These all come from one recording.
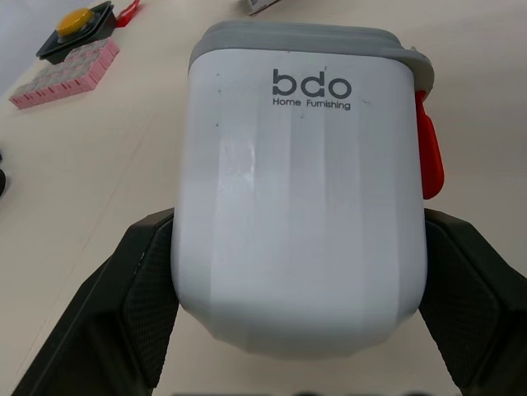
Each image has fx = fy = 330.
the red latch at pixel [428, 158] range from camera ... 94 mm.
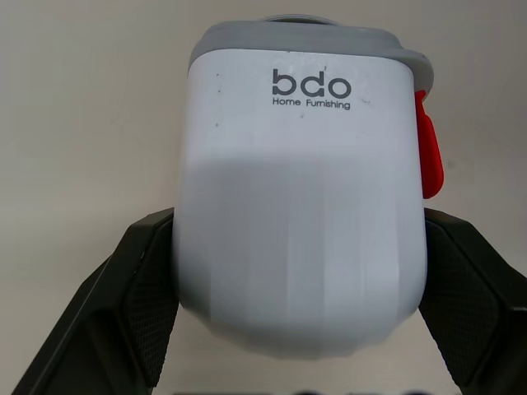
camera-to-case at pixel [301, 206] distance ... 70 mm.
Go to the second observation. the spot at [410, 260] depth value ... 70 mm.
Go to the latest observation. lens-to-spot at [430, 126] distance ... 93 mm.
